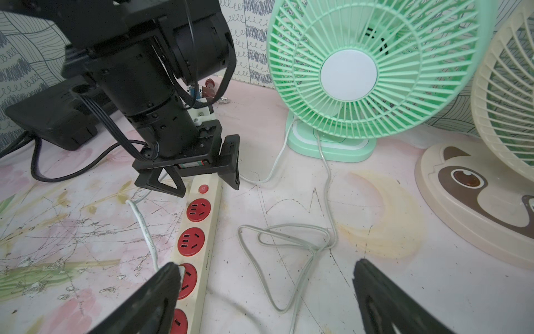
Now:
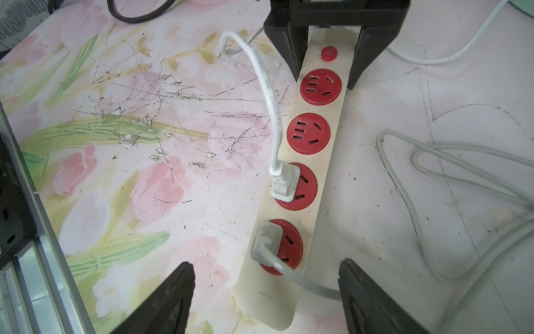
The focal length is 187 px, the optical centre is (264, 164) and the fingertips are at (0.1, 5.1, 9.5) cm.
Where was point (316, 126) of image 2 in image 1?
[196, 235]
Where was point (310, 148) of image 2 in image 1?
[192, 251]
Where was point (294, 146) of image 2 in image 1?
[182, 252]
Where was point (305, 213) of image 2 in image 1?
[189, 298]
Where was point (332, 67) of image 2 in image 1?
[205, 196]
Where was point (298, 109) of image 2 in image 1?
[185, 226]
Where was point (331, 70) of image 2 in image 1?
[204, 199]
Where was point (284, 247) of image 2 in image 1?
[173, 329]
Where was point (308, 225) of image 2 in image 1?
[192, 306]
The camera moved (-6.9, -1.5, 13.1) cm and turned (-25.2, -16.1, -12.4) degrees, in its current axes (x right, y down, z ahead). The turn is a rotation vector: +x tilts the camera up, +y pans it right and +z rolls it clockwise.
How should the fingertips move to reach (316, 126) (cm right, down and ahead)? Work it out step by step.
Same point in image 1: (196, 235)
Lens distortion: small
Without the rotation = (196, 235) rotated by (25.2, 16.1, 12.4) degrees = (250, 139)
Disparity in x = 250 - 316 = -66 px
Pixels from centre = 250 - 264 = -14 px
Depth = (focal length · move right - pixels from centre · move ahead) / disparity = (187 · (-6.9) - (-14) · 13.1) / (-66) = (-1290.3 - (-183.4)) / (-66) = -1106.9 / (-66) = 16.8 cm
Right of the camera ≈ 4.7 cm
Down from the camera ≈ -3.1 cm
From the fingertips = (right, down, depth) - fingertips = (4.7, -3.1, 16.8) - (0.1, 5.1, 9.5) = (4.6, -8.2, 7.3) cm
Between the fingers? no
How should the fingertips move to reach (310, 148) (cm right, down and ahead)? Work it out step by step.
Same point in image 1: (192, 251)
Lens distortion: small
Without the rotation = (192, 251) rotated by (25.2, 16.1, 12.4) degrees = (245, 151)
Disparity in x = 245 - 310 = -65 px
Pixels from centre = 245 - 264 = -19 px
Depth = (focal length · move right - pixels from centre · move ahead) / disparity = (187 · (-6.9) - (-19) · 13.1) / (-65) = (-1290.3 - (-248.9)) / (-65) = -1041.4 / (-65) = 16.0 cm
Right of the camera ≈ 3.9 cm
Down from the camera ≈ -1.2 cm
From the fingertips = (right, down, depth) - fingertips = (3.9, -1.2, 16.0) - (0.1, 5.1, 9.5) = (3.8, -6.3, 6.5) cm
Between the fingers? no
